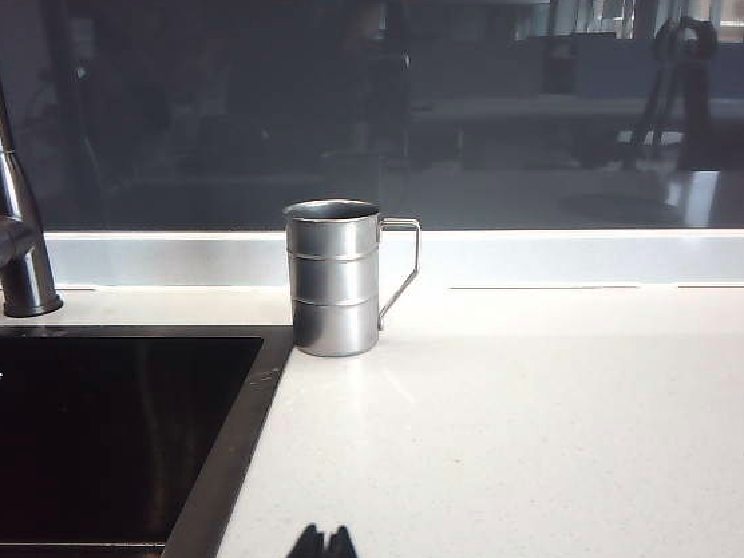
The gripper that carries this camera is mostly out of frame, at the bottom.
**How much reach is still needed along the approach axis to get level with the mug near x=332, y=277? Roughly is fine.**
About 0.32 meters.

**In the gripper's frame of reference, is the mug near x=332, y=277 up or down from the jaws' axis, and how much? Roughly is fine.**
Down by 0.12 meters.

